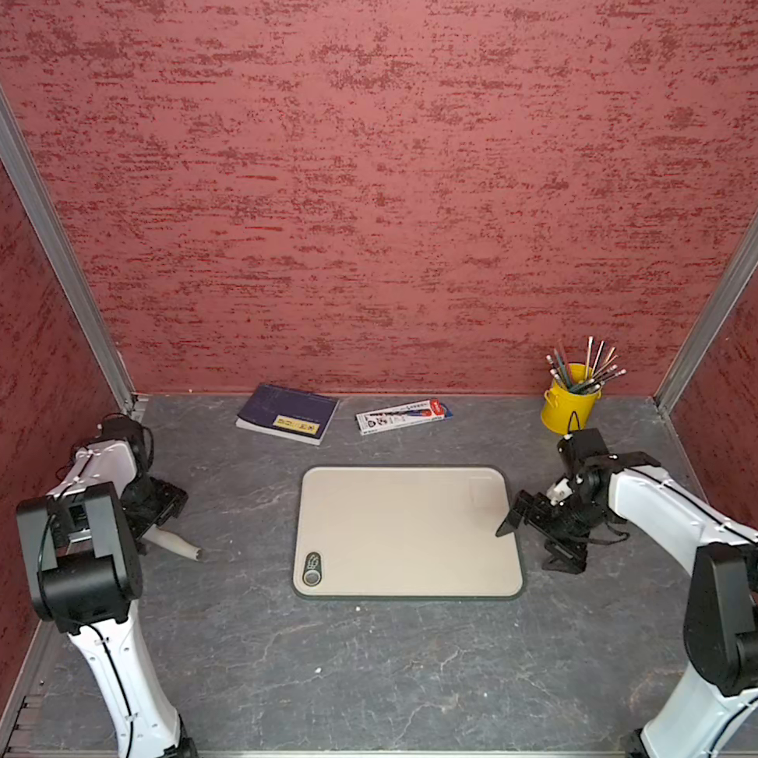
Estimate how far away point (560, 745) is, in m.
0.80
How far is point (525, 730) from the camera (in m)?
0.82
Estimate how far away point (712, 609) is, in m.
0.50
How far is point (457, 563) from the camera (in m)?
0.97
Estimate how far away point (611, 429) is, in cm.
118.7
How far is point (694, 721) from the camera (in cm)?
57.6
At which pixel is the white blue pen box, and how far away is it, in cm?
(417, 412), 119.2 cm
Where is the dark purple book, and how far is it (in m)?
(292, 414), 1.185 m
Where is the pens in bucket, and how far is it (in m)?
(601, 364), 1.105 m
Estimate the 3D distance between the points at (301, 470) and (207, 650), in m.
0.37
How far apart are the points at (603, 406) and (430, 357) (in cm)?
38.9
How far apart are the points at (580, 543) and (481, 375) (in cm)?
49.3
